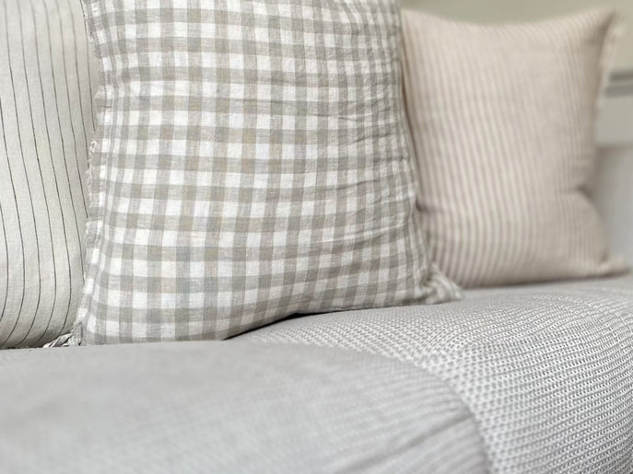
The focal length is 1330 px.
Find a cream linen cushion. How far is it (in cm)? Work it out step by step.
Position in the image: (509, 144)
Endpoints: (498, 25), (520, 282)
Size in pixels = √((520 − 498)² + (282 − 25)²) = 258 px
Real size ≈ 40.1 cm
Depth = focal length × real size ÷ size in pixels = 1330 × 40.1 ÷ 258 = 206.7 cm
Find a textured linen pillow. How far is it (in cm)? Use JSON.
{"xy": [241, 133], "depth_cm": 154.9}
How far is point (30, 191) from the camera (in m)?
1.632
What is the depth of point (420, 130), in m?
2.050
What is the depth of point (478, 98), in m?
2.069
